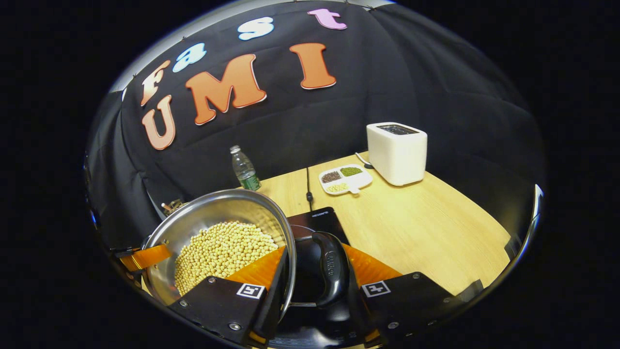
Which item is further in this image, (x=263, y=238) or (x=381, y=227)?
(x=381, y=227)

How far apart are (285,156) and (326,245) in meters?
0.667

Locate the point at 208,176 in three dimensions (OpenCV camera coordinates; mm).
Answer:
(-571, -14, 733)

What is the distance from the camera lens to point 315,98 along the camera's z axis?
2.051 feet

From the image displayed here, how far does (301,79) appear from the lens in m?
0.568

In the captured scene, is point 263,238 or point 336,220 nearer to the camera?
point 263,238

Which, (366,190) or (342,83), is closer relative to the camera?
(366,190)

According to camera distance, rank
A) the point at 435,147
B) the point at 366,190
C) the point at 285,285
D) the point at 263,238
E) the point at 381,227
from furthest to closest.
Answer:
the point at 435,147 > the point at 366,190 > the point at 381,227 > the point at 263,238 > the point at 285,285

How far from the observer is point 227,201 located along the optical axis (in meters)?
0.224

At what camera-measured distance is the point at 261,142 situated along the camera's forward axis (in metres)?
0.697

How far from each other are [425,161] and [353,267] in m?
0.417

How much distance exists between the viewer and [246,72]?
1.663 feet

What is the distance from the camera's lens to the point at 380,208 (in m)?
0.357

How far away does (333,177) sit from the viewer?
0.542 meters

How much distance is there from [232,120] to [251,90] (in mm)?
183

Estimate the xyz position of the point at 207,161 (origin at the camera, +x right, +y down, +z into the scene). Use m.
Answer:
(-0.547, -0.101, 0.693)

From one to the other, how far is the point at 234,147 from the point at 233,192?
290mm

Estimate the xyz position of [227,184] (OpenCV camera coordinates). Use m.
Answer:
(-0.460, 0.041, 0.777)

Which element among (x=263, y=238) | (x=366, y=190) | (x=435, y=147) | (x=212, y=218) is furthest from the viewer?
(x=435, y=147)

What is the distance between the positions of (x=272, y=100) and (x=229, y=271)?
70.7 cm

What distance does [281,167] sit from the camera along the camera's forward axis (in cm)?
77.6

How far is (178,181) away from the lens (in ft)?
2.317

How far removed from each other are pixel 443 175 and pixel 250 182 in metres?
1.026
